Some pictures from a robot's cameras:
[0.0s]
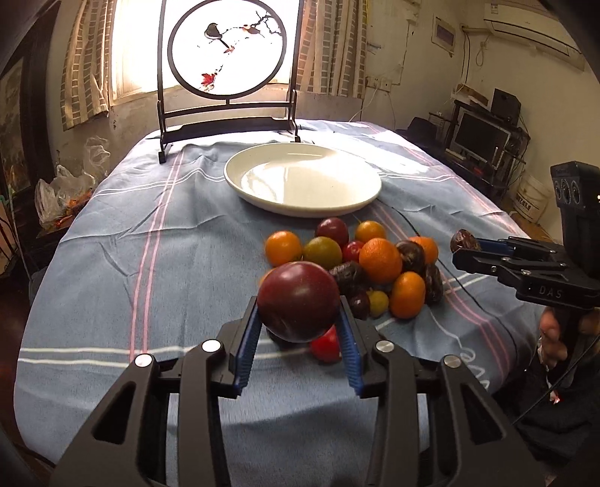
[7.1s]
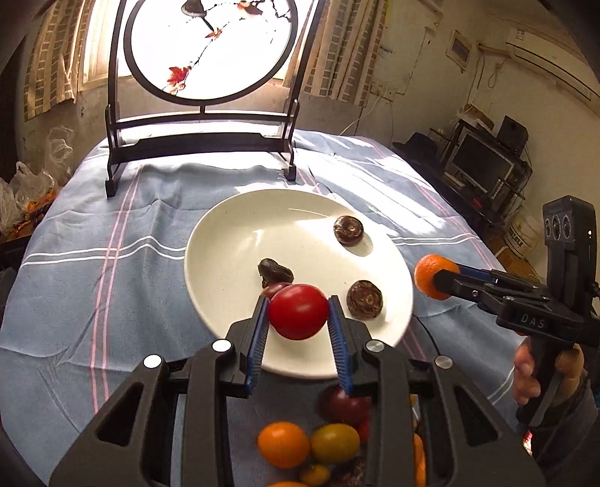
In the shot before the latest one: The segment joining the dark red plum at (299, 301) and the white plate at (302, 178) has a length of 32.1 cm.
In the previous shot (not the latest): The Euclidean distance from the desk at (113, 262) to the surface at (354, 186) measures 38.3 cm.
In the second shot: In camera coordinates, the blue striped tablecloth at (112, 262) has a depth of 20.6 cm.
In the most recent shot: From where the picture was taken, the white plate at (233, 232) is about 27.4 cm away.
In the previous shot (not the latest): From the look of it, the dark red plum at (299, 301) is 10.2 cm from the camera.
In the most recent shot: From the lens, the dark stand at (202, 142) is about 37.5 cm away.
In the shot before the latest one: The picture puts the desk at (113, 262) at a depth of 21.3 cm.
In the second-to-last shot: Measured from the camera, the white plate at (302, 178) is 39.0 cm away.
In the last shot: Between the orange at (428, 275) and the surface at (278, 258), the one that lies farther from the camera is the surface at (278, 258).
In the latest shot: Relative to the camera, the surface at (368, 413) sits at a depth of 14.5 cm.
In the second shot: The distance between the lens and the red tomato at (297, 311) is 10.7 cm.
